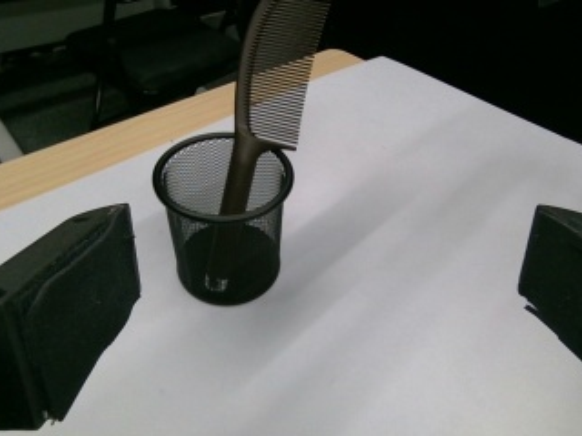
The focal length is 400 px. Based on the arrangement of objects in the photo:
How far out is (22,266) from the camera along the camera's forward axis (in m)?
0.063

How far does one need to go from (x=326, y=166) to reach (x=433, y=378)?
9.34 inches

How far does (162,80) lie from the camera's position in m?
1.005

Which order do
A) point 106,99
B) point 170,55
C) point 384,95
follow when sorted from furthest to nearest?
point 106,99, point 170,55, point 384,95

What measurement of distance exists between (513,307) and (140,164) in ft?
1.218

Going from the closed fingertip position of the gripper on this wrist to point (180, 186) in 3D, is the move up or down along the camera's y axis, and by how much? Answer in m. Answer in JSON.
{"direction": "up", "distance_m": 0.030}

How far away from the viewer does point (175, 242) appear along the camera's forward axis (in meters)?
0.268

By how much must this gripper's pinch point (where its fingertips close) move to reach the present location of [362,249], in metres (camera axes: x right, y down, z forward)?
(0.051, 0.021, 0.236)

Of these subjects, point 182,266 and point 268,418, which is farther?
point 182,266

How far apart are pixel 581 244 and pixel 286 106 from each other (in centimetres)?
22.4

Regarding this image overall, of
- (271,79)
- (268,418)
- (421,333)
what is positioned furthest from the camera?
(421,333)

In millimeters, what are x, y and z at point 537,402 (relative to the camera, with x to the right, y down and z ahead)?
(169, 127, 263)

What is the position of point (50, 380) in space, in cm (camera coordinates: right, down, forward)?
(-3.7, 2.5, 6.2)

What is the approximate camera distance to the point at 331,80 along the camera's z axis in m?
0.562

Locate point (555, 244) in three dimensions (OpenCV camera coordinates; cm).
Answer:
(5.6, 0.6, 8.1)

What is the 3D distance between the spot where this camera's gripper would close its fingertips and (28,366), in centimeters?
7.7

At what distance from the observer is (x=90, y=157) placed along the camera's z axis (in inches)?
17.41

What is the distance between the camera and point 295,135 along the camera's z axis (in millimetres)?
278

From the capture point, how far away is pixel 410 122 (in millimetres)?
501

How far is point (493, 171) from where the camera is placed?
1.449 feet

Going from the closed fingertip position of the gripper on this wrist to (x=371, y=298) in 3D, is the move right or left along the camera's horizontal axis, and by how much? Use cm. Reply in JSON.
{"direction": "right", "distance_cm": 5.1}

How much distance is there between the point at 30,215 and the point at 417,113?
1.485ft

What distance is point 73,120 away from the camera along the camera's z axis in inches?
60.22

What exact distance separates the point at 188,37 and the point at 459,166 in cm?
96.0

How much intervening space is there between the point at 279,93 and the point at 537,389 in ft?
0.901

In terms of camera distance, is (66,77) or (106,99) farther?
(66,77)

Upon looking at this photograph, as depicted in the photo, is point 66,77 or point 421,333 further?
point 66,77
